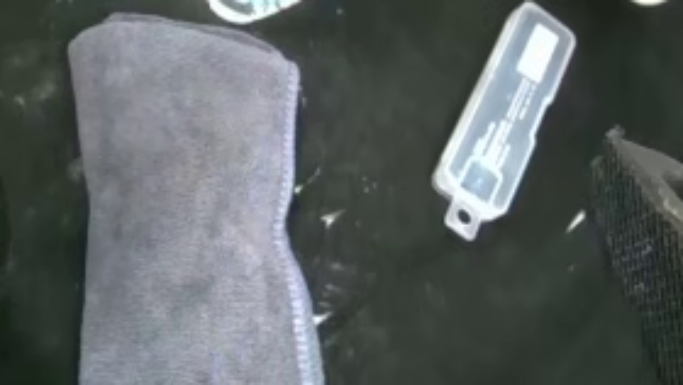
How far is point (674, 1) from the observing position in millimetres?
500

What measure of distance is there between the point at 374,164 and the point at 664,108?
0.193 meters

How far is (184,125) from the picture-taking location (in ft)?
0.951

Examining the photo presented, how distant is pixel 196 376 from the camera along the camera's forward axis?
27.0 centimetres

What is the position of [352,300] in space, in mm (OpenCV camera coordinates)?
(4, 45, 332)

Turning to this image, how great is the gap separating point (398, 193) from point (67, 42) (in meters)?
0.159

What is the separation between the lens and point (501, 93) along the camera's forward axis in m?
0.403

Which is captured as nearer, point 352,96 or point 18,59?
point 18,59

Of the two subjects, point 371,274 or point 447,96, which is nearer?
point 371,274

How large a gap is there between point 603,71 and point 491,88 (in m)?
0.083

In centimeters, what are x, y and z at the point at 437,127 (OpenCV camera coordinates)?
(4.4, -3.1, 38.6)

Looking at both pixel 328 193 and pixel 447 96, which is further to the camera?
pixel 447 96

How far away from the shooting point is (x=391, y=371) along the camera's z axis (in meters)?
0.328

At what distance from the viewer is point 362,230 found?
0.346 m

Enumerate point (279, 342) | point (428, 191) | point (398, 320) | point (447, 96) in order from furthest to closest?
point (447, 96) → point (428, 191) → point (398, 320) → point (279, 342)

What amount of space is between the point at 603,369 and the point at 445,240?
95 millimetres

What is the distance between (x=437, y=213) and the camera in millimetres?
368

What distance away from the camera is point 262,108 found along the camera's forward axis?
1.026 feet

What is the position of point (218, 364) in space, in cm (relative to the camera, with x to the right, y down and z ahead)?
(-4.4, 6.1, 27.4)

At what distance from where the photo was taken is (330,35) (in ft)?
1.240

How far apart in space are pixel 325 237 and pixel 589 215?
147mm

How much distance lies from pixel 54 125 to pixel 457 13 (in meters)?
0.219

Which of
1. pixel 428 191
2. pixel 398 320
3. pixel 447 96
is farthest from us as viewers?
pixel 447 96
